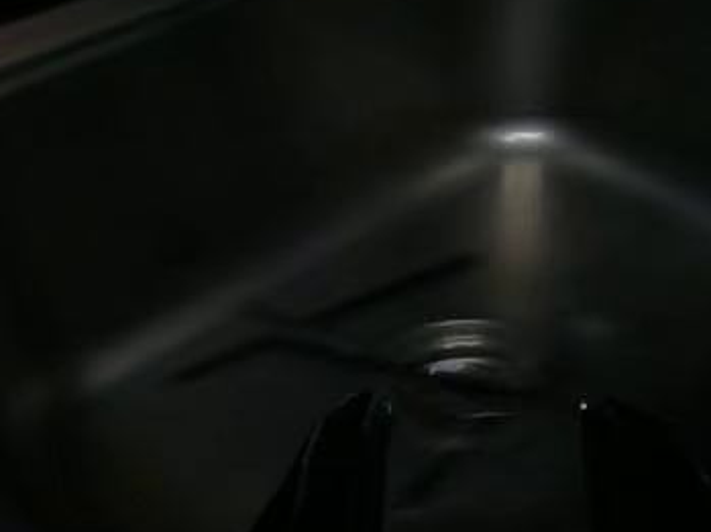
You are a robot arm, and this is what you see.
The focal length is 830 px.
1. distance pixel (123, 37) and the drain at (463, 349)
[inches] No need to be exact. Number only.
11
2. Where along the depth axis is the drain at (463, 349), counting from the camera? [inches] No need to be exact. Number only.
21
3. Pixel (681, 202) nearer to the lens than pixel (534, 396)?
No
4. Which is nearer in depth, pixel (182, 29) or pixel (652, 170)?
pixel (182, 29)
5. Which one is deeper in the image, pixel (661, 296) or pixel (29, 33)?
pixel (661, 296)
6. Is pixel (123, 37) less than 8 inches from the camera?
No
